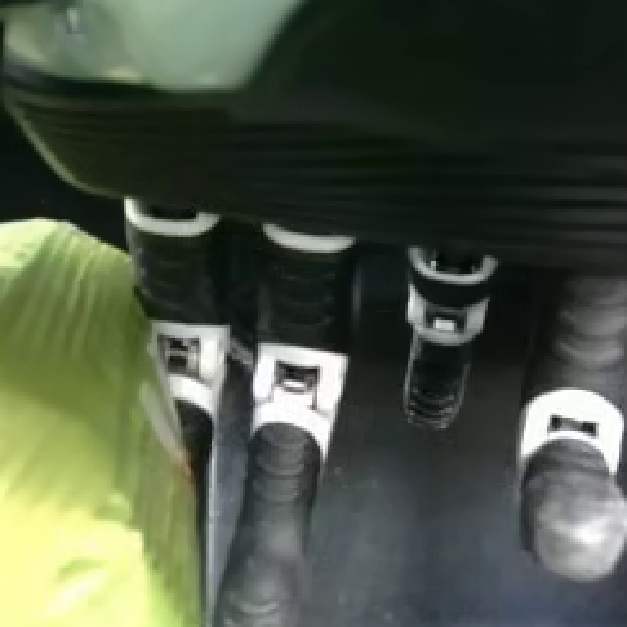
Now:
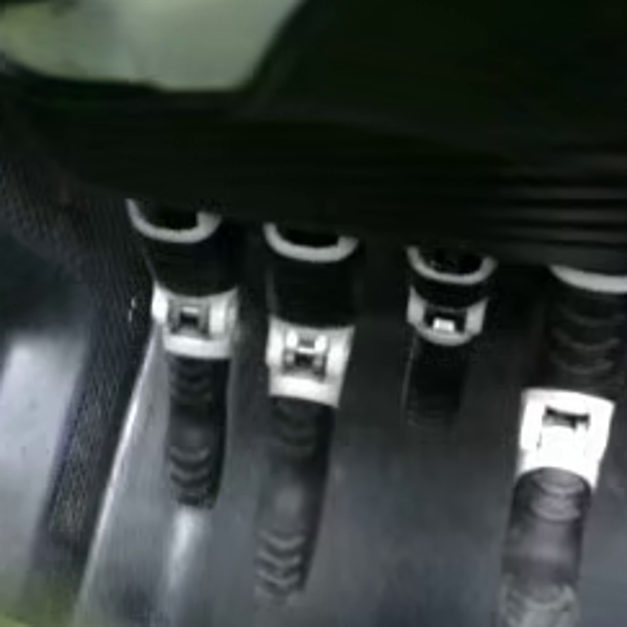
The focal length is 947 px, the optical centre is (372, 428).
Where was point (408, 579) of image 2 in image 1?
[441, 543]
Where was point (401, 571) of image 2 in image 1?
[434, 538]
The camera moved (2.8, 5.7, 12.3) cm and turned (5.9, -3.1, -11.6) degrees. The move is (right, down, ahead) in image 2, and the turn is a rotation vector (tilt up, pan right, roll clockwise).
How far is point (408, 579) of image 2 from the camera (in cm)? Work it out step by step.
Match in image 1: (441, 543)
Lens distortion: small
Corrected for the turn = (441, 543) rotated by (-5.9, 3.1, 11.6) degrees = (459, 661)
Disparity in y = 661 − 579 = 82 px
Pixels from centre = 661 − 428 = 233 px
Depth = (focal length × move down − pixels from centre × move ahead) ÷ disparity = (947 × 5.7 − 233 × 12.3) ÷ 82 = (5397.9 − 2865.9) ÷ 82 = 2532 ÷ 82 = 30.9 cm
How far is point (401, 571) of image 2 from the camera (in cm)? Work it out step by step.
Match in image 1: (434, 538)
Lens distortion: small
Corrected for the turn = (434, 538) rotated by (-5.9, 3.1, 11.6) degrees = (453, 654)
Disparity in y = 654 − 571 = 83 px
Pixels from centre = 654 − 428 = 226 px
Depth = (focal length × move down − pixels from centre × move ahead) ÷ disparity = (947 × 5.7 − 226 × 12.3) ÷ 83 = (5397.9 − 2779.8) ÷ 83 = 2618.1 ÷ 83 = 31.5 cm
